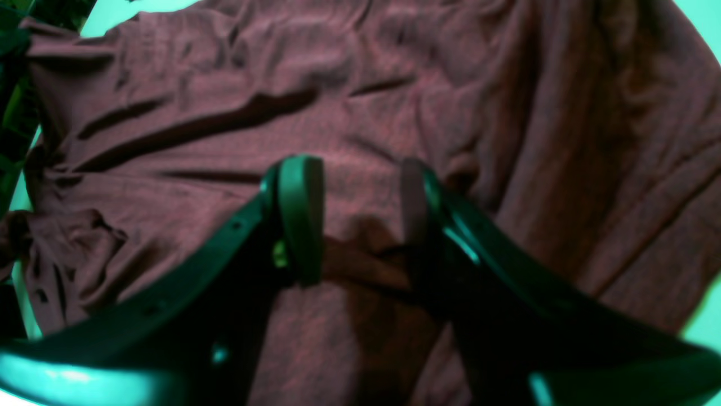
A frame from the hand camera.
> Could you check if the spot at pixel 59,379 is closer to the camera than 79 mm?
Yes
